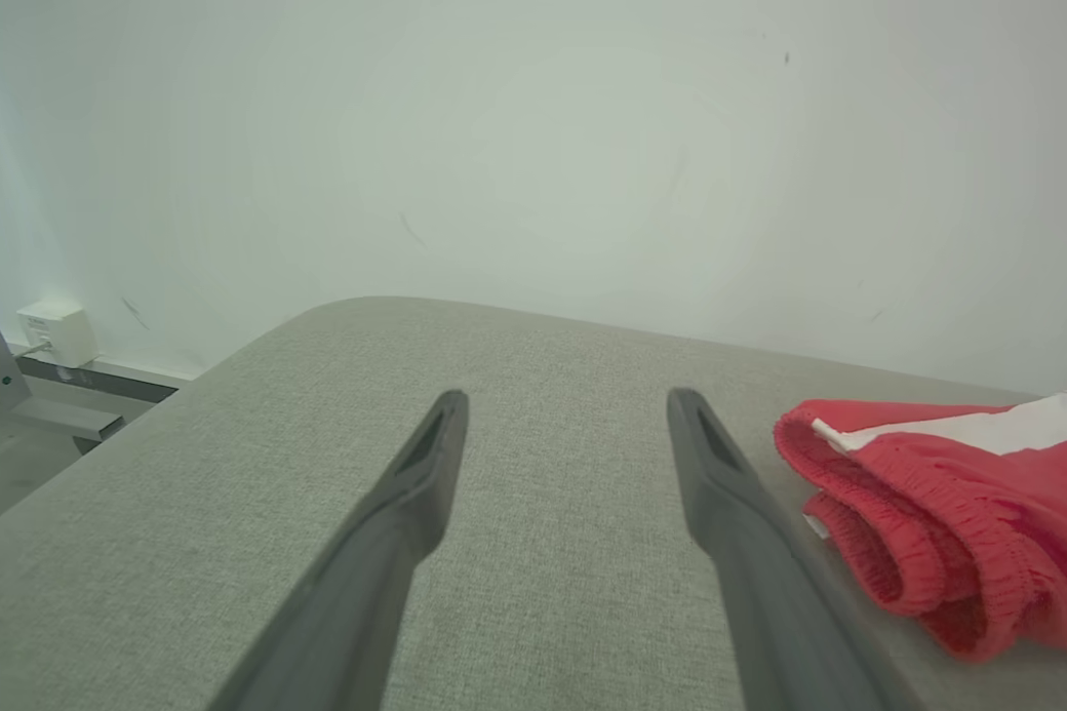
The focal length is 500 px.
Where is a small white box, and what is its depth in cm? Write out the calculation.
Location: (52, 319)
Opposite edges: (45, 300), (71, 366)
Apparent size = sqrt((71 - 45)^2 + (366 - 300)^2) = 71 px
Actual size ≈ 11.2 cm
Depth = focal length * actual size / apparent size = 500 * 11.2 / 71 = 78.9 cm
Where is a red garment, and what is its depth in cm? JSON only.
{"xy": [1015, 519], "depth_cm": 18.9}
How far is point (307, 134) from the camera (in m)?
0.585
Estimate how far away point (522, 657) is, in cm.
19.1
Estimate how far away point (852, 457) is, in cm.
21.5
